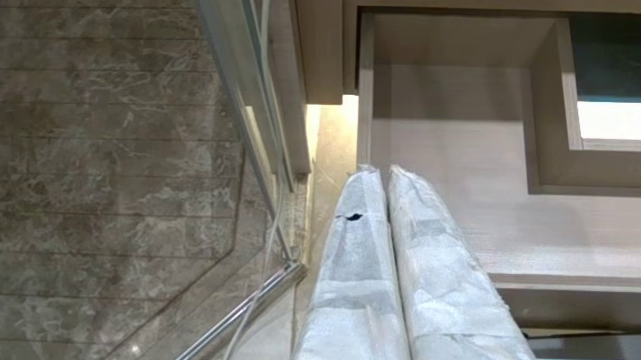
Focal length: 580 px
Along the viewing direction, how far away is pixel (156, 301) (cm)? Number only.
96.2
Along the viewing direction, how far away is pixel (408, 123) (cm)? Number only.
85.1
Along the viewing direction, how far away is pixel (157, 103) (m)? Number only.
1.124
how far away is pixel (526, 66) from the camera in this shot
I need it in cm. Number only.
88.5
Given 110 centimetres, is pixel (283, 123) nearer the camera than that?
yes
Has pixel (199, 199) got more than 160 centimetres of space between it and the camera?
no
